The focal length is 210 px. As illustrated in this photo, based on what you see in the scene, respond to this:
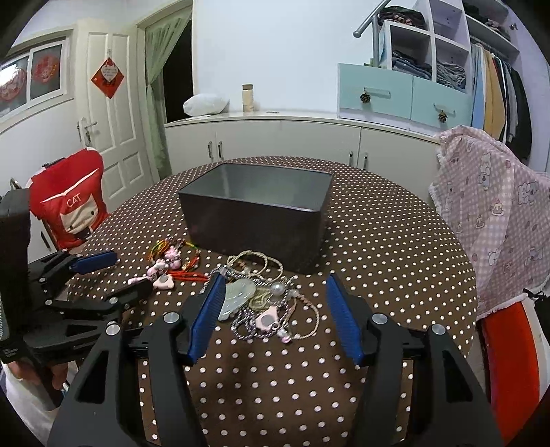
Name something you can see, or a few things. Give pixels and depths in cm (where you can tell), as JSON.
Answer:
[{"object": "dark metal box", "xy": [256, 214], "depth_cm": 17.5}, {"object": "pink patterned cloth", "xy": [495, 220]}, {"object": "pale jade pendant", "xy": [238, 296], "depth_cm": 16.1}]

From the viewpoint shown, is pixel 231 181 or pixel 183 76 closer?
pixel 231 181

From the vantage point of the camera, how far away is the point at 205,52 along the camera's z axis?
120.2 centimetres

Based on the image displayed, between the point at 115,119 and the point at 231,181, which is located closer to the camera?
the point at 231,181

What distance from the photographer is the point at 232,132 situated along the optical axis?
103.0cm

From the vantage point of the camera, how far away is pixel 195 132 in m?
1.089

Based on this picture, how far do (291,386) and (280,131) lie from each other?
1.012m

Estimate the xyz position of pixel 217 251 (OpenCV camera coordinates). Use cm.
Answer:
(-6.0, 2.9, 22.0)

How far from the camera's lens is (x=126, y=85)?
1344mm

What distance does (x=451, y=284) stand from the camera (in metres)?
0.159

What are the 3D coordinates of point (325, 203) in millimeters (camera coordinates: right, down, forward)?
(44, -19, 181)

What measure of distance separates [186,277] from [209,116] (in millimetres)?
1324

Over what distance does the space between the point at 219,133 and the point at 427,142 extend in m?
1.055

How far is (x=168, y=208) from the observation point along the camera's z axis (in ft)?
1.010

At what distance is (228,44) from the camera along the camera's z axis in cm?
112.7

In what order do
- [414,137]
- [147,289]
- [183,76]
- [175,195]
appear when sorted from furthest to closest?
[183,76], [414,137], [175,195], [147,289]

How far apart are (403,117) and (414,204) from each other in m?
0.803

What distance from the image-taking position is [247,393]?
10.4 cm
